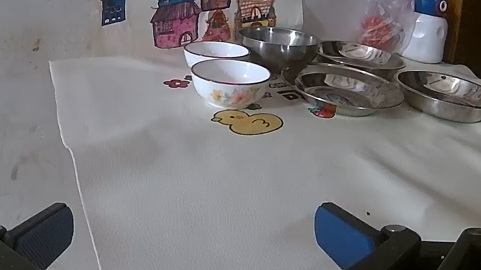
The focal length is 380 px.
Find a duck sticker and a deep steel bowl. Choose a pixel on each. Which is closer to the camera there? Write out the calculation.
Duck sticker: pixel (241, 122), depth ≈ 38.2 cm
Deep steel bowl: pixel (277, 48), depth ≈ 49.7 cm
Comparison: 38.2 < 49.7
Closer to the camera: duck sticker
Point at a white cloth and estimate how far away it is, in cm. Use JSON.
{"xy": [199, 215], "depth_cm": 24.7}
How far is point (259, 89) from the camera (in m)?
0.39
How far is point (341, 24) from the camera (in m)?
0.71
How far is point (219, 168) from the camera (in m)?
0.30
